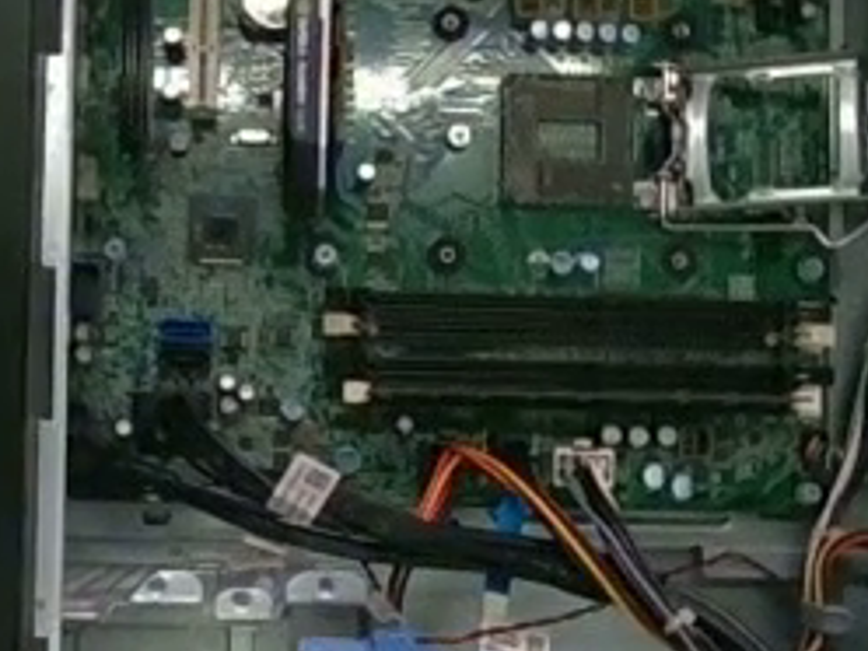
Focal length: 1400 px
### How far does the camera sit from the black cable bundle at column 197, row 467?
The z-distance from the camera to the black cable bundle at column 197, row 467 is 38.9 centimeters.

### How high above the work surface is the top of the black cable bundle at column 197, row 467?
Measured up from the work surface, the highest point of the black cable bundle at column 197, row 467 is at 8.5 centimeters.

